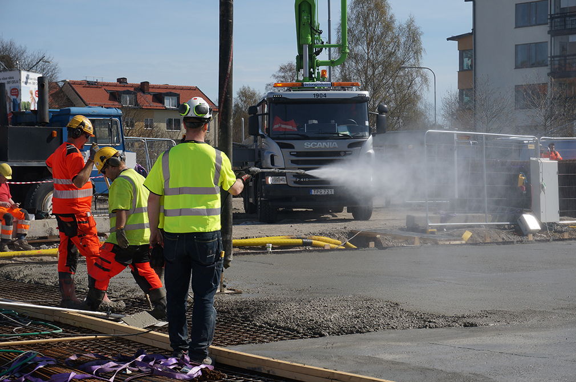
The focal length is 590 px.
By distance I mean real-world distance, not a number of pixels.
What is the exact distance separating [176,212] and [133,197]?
165 centimetres

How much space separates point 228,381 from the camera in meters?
3.79

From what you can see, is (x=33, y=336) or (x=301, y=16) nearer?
(x=33, y=336)

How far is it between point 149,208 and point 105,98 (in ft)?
209

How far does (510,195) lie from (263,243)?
6.30 m

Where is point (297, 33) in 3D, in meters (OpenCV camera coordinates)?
(0.27, -4.33, 16.20)

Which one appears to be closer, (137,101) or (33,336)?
(33,336)

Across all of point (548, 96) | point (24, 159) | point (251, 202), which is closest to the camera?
point (24, 159)

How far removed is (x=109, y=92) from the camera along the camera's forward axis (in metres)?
65.4

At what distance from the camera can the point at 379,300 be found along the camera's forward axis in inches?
251

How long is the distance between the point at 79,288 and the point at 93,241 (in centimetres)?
162

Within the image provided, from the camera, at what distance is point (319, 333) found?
16.8 feet

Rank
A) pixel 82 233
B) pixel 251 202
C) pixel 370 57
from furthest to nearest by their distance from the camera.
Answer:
pixel 370 57, pixel 251 202, pixel 82 233

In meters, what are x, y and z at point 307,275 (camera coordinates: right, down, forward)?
(0.28, 1.20, 8.31)

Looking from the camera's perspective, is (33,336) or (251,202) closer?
(33,336)

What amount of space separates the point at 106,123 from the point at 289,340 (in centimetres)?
1215

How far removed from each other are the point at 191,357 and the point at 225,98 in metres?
3.57

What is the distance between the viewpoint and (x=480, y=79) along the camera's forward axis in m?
37.9

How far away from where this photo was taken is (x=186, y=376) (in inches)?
147

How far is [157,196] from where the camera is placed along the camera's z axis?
13.8ft

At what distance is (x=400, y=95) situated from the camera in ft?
137

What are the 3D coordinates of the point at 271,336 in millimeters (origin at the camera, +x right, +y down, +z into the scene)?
(-141, 1263, 5090)

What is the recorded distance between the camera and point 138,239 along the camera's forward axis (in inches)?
219
